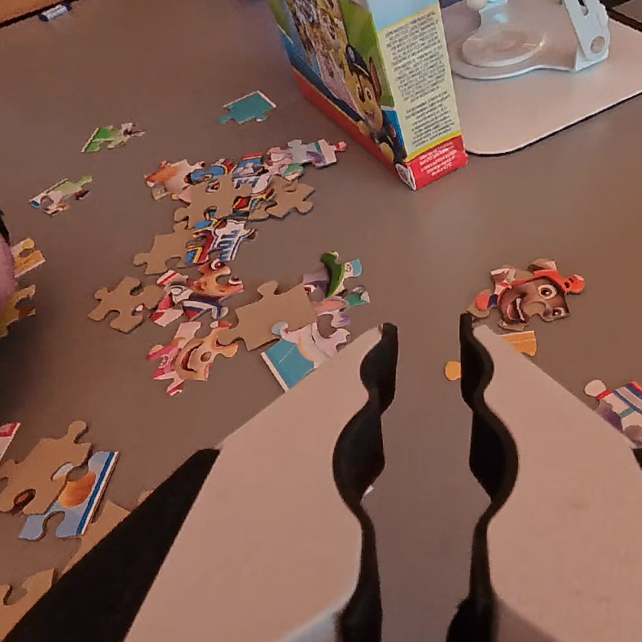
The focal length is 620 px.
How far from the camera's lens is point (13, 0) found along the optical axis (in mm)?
858

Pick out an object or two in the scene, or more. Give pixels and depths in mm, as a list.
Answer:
- white stand [550,36]: 458 mm

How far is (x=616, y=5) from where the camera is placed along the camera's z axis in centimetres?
47.9

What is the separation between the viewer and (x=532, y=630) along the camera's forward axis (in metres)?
0.061

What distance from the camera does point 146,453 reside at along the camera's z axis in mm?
304

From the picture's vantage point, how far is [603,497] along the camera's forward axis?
0.078 meters

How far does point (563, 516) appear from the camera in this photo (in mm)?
75

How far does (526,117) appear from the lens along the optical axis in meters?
0.401

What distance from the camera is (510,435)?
9.2cm
